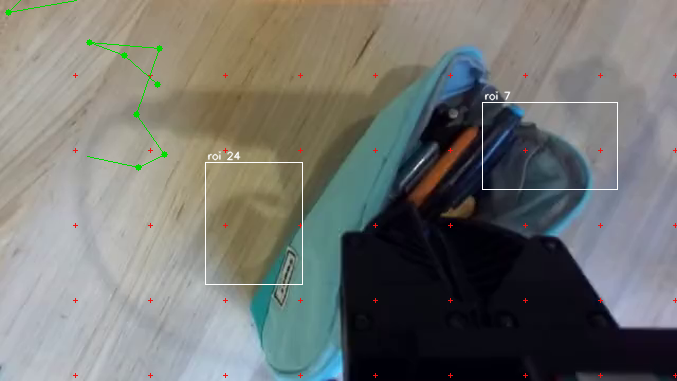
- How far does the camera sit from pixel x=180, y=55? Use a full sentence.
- Pixel x=180, y=55 lies at roughly 265 millimeters from the camera.
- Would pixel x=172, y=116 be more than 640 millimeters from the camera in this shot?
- No.
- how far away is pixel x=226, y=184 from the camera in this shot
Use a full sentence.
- Pixel x=226, y=184 is at a depth of 272 millimeters.
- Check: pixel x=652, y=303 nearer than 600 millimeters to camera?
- Yes.
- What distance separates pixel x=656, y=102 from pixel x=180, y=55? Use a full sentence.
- Taking depth into account, pixel x=656, y=102 and pixel x=180, y=55 are 394 millimeters apart.
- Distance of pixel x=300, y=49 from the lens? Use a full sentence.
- By my estimate, pixel x=300, y=49 is 280 millimeters from the camera.
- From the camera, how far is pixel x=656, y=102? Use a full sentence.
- Relative to the camera, pixel x=656, y=102 sits at a depth of 337 millimeters.
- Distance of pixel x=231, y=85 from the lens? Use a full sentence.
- From the lens, pixel x=231, y=85 is about 272 millimeters away.
